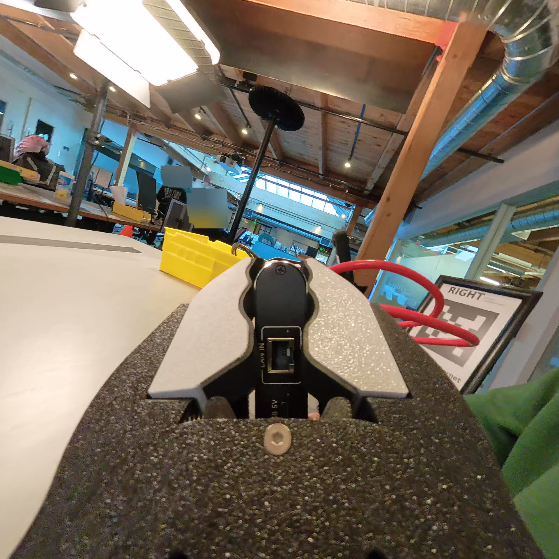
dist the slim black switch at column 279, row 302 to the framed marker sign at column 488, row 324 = 66.6 centimeters
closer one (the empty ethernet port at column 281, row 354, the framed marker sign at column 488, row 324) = the empty ethernet port
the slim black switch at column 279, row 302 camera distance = 10.3 centimeters
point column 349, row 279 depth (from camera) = 43.8 centimeters
